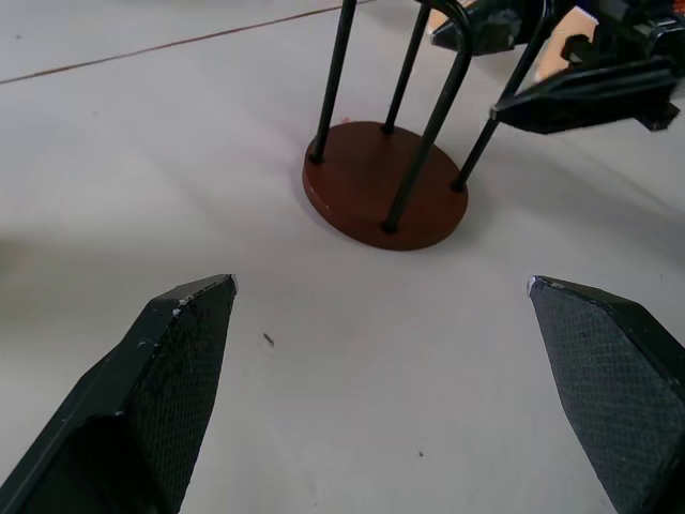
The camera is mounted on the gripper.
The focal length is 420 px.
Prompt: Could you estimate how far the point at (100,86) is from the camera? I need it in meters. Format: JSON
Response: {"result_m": 0.266}

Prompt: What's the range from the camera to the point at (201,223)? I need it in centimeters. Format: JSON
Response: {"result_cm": 21.9}

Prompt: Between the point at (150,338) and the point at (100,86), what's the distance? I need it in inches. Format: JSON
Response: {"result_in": 10.4}

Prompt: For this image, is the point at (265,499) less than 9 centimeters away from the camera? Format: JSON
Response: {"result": false}

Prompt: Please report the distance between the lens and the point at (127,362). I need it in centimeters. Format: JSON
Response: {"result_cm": 6.3}

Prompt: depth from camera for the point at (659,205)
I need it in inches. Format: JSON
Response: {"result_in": 12.3}

